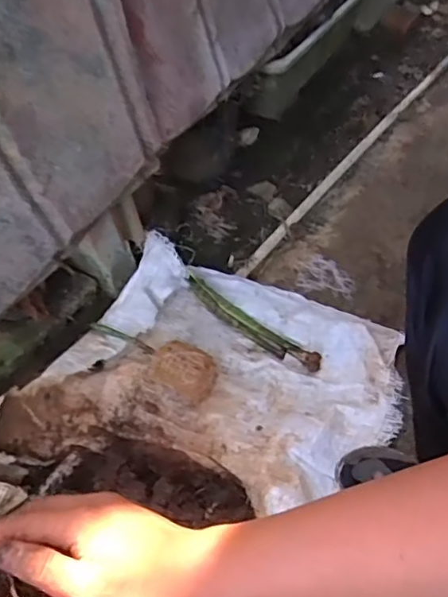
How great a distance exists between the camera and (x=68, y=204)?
75.8 centimetres

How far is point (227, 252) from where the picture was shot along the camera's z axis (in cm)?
109.9

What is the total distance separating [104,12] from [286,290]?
19.90 inches

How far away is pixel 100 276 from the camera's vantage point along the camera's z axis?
3.348 ft

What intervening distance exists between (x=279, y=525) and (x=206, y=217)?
0.831 m

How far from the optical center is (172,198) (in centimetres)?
121.1

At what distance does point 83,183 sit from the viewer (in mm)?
772

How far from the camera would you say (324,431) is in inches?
31.54

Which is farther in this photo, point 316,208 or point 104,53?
point 316,208

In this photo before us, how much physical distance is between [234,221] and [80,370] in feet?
1.419

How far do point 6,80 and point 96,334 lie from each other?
43.6 centimetres

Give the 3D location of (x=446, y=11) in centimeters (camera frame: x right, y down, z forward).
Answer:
(57.5, -73.7, 147.7)

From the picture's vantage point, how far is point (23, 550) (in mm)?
357

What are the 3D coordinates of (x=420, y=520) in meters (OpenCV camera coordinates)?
(0.123, 0.139, 0.344)

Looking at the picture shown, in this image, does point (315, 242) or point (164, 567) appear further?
point (315, 242)

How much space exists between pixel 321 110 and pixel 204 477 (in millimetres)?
900

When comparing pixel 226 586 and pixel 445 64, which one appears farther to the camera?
pixel 445 64

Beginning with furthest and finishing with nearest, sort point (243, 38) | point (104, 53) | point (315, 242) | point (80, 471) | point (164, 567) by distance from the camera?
point (315, 242), point (243, 38), point (80, 471), point (104, 53), point (164, 567)

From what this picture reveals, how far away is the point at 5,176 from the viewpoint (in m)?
0.681

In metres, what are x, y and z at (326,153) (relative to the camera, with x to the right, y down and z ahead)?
(0.222, -0.312, 1.236)

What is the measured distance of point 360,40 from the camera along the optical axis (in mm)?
1403

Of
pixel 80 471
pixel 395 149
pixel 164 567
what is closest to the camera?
pixel 164 567

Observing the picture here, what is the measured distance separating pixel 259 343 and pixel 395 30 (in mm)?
959
